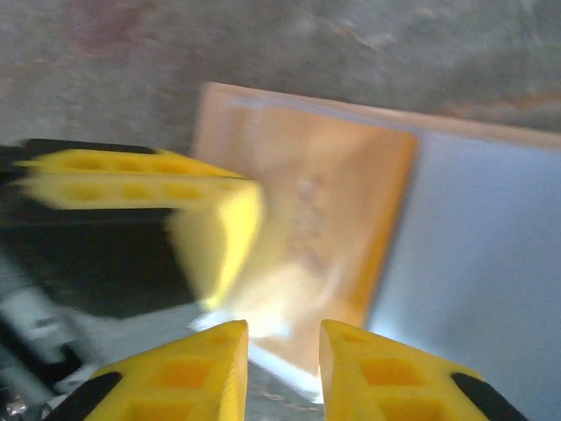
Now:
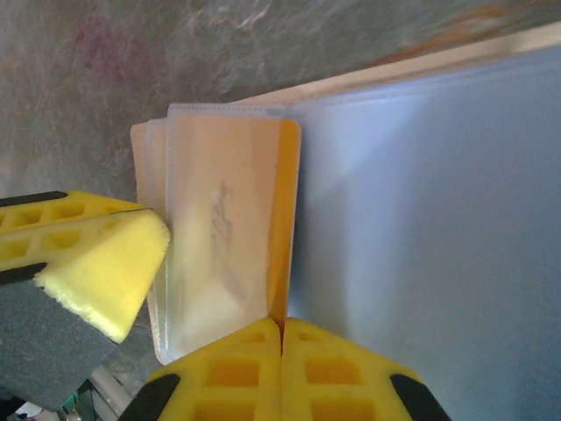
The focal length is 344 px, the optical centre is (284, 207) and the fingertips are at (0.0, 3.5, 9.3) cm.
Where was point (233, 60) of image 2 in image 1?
[348, 69]
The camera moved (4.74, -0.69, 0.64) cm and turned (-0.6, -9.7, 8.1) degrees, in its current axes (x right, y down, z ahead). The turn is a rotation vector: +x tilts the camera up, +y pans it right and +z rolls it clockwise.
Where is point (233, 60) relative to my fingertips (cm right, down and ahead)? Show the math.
In image 1: (348, 69)
Lens distortion: small
Without the rotation = (348, 69) rotated by (0.6, 9.7, -8.1) degrees = (389, 47)
Shift in x = 389 - 233 = 156 px
Pixels from centre = 389 - 284 = 105 px
Depth = (focal length * move right - pixels from centre * move ahead) / shift = (344 * 4.74 - 105 * 0.64) / 156 = (1630.56 - 67.2) / 156 = 1563.36 / 156 = 10.0 cm
Right of the camera = (x - centre x) * depth / focal length = (233 - 284) * 10.0 / 344 = -1.5 cm
Down from the camera = (y - centre y) * depth / focal length = (60 - 207) * 10.0 / 344 = -4.3 cm
Offset = (right, down, depth) - fingertips = (-1.5, -4.3, 10.0) - (0.0, 3.5, 9.3) = (-1.5, -7.8, 0.7) cm
Is that point where the fingertips would close? no
